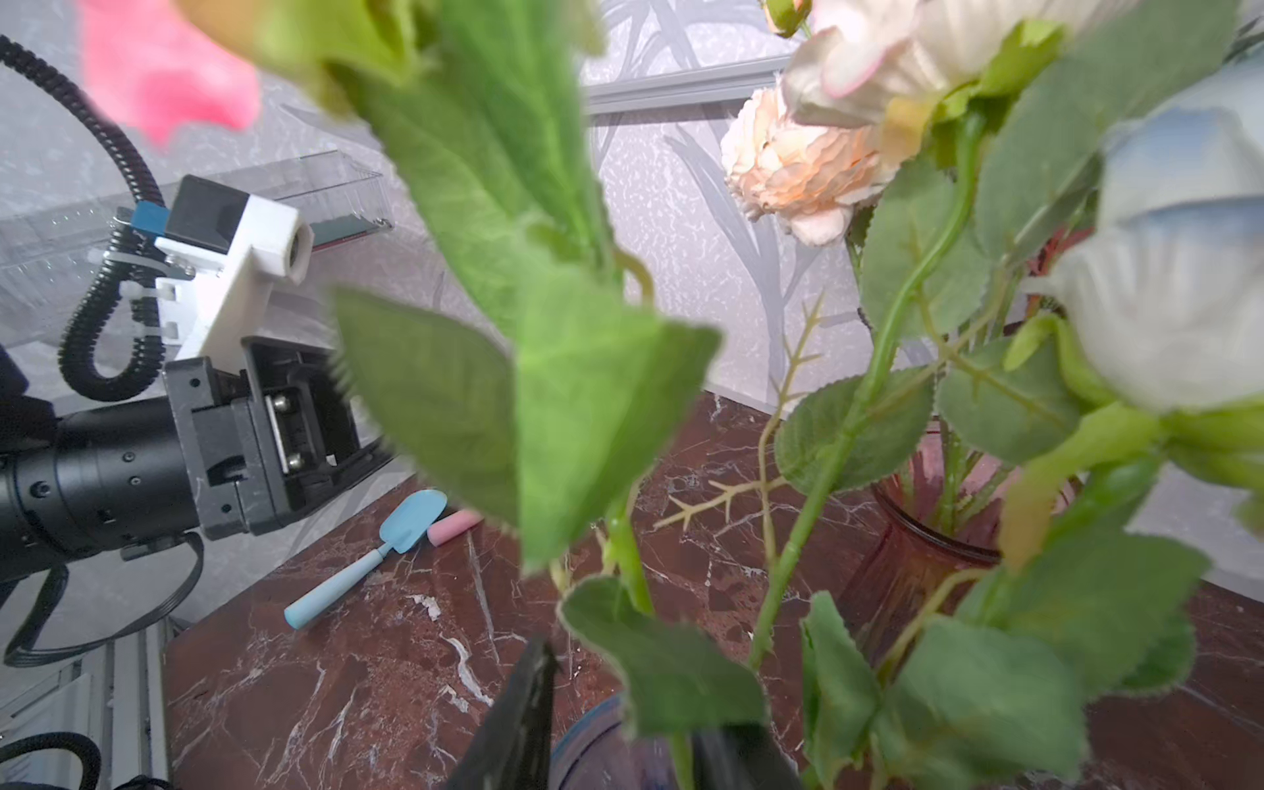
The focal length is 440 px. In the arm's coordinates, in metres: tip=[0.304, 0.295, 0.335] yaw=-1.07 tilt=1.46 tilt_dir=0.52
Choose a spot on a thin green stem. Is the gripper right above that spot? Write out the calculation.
Thin green stem: pixel (972, 122)
Where the gripper would land: (620, 650)
Gap right in the image ≈ 0.101 m
Gap up in the image ≈ 0.074 m
Image right, in the arm's axes = (cos(yaw), sin(yaw)) = (cos(-1.07), sin(-1.07)) = (0.480, -0.877)
Image up, in the arm's axes = (-sin(yaw), cos(yaw)) = (0.877, 0.480)
Move = gap right × image right + gap up × image up = 0.101 × (0.480, -0.877) + 0.074 × (0.877, 0.480) = (0.113, -0.053) m
Goal = tip + move = (0.304, 0.295) + (0.113, -0.053) = (0.417, 0.242) m
Length of the move = √(0.113² + (-0.053)²) = 0.125 m
Lined up (within 0.02 m)? 0.125 ≥ 0.02, so no
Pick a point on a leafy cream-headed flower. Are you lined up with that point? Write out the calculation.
Leafy cream-headed flower: pixel (800, 171)
Where the gripper would land: (620, 650)
Gap right in the image ≈ 0.102 m
Gap up in the image ≈ 0.199 m
Image right, in the arm's axes = (cos(yaw), sin(yaw)) = (cos(-1.07), sin(-1.07)) = (0.480, -0.877)
Image up, in the arm's axes = (-sin(yaw), cos(yaw)) = (0.877, 0.480)
Move = gap right × image right + gap up × image up = 0.102 × (0.480, -0.877) + 0.199 × (0.877, 0.480) = (0.223, 0.006) m
Goal = tip + move = (0.304, 0.295) + (0.223, 0.006) = (0.527, 0.301) m
Length of the move = √(0.223² + 0.006²) = 0.223 m
Lined up (within 0.02 m)? 0.223 ≥ 0.02, so no
